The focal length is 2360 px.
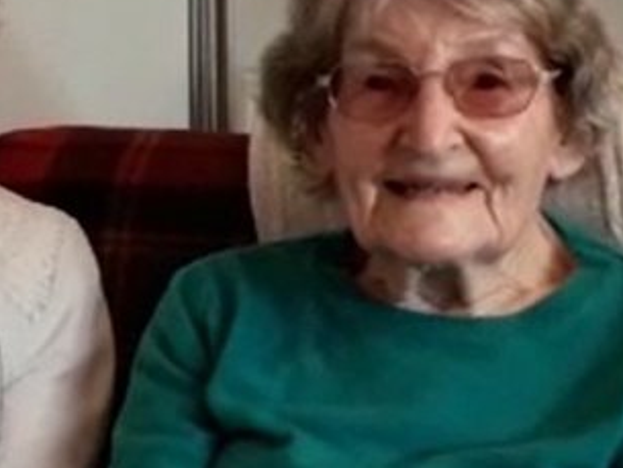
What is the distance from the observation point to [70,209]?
2.01m

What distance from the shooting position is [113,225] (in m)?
1.99

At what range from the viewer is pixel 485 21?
1.64 meters

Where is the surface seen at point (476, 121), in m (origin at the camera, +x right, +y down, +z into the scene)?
(0.11, -0.08, 1.63)

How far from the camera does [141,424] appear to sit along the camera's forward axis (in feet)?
5.67

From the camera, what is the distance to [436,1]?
1649 millimetres

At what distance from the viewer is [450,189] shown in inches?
64.4

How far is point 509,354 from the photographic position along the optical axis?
166 cm

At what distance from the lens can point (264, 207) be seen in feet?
6.28

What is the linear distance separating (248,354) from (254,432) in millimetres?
61

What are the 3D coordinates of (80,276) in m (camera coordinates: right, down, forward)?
(-0.18, 0.03, 1.87)

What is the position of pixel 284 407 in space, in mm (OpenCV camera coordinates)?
(-19, 124, 1686)

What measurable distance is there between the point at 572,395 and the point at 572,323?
0.17 ft

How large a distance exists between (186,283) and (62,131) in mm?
365

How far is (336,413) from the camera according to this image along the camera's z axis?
65.7 inches

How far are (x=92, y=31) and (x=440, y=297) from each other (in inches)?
48.7

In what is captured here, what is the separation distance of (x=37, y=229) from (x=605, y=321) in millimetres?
482

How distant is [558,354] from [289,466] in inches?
8.1
